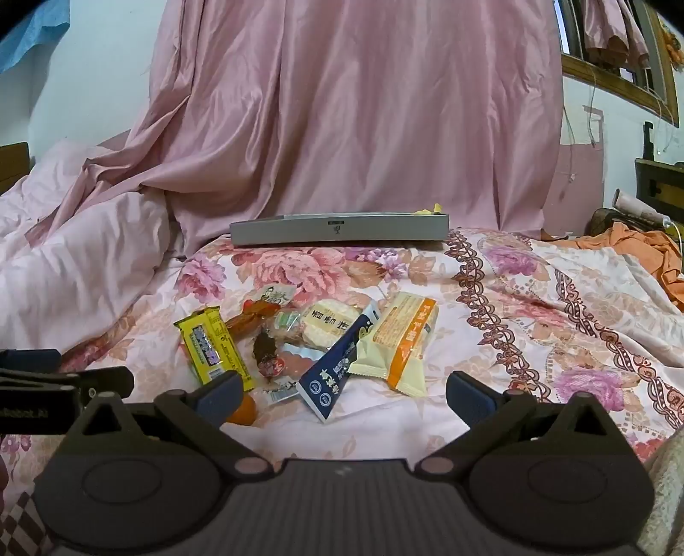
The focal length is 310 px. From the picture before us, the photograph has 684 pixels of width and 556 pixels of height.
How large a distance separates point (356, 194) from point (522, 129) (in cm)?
46.2

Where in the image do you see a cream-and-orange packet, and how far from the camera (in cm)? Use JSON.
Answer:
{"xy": [404, 342], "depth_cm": 29.0}

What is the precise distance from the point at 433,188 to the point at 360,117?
0.25 meters

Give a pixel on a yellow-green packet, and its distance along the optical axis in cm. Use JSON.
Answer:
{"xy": [212, 344], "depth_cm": 31.8}

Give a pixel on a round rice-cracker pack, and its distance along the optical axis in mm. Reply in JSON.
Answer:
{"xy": [329, 322], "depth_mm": 360}

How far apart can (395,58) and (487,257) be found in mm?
510

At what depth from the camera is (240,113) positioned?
576mm

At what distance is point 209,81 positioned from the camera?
0.55 meters

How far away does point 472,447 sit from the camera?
0.198 ft

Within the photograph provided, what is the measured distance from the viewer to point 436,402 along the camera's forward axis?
0.26 meters

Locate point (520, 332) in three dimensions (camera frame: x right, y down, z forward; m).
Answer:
(0.221, 0.043, 0.354)

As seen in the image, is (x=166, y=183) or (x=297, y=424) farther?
(x=166, y=183)

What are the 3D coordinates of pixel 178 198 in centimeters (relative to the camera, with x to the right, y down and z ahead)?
(-32.1, -19.2, 53.0)

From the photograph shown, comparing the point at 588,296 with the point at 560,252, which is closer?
the point at 588,296

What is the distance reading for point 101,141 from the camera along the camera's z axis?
27.97 inches

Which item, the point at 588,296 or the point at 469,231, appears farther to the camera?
the point at 469,231

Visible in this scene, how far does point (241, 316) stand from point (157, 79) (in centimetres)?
59.8

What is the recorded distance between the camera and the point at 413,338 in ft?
0.96

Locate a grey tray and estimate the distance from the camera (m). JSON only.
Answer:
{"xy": [339, 229], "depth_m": 0.456}

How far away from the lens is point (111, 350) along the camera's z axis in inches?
13.54

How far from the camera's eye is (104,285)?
36.2 cm

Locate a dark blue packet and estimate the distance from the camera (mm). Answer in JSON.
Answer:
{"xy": [337, 367], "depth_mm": 295}
